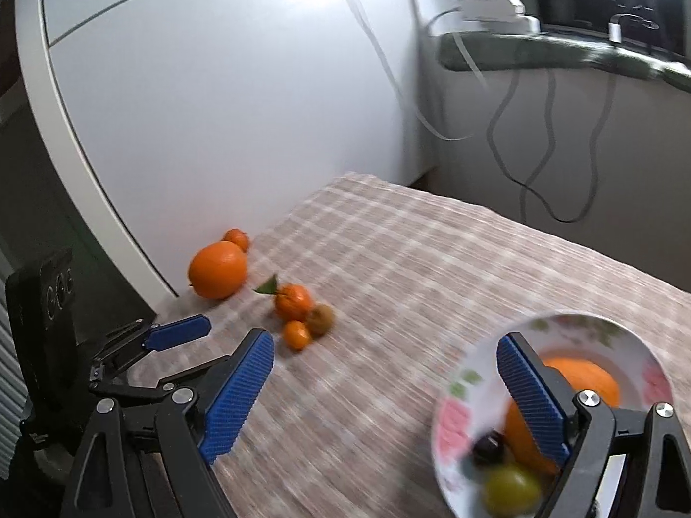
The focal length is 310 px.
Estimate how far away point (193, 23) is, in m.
0.244
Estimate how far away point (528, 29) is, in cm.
40.6
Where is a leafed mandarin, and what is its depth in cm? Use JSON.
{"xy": [292, 302], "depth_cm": 27.5}
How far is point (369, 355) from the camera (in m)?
0.248
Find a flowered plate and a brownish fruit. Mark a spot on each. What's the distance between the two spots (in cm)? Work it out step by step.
Flowered plate: pixel (456, 413), depth: about 17.2 cm
Brownish fruit: pixel (320, 320), depth: about 26.6 cm
Offset in the image plane: about 11.1 cm
Depth offset = 26.6 - 17.2 = 9.4 cm
Distance = sqrt(offset in the image plane^2 + depth offset^2) = sqrt(11.1^2 + 9.4^2) = 14.5 cm
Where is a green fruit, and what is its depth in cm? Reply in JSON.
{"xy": [509, 489], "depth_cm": 11.3}
